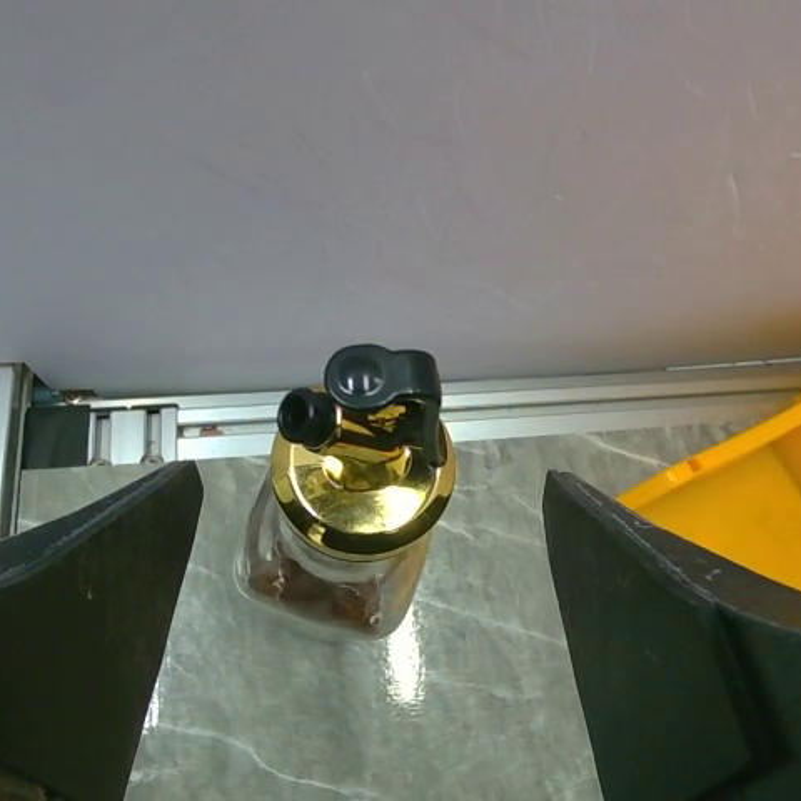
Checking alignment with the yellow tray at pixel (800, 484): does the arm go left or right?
right
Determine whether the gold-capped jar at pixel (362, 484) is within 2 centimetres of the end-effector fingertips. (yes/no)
No
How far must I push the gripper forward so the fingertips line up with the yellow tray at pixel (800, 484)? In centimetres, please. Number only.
15.2
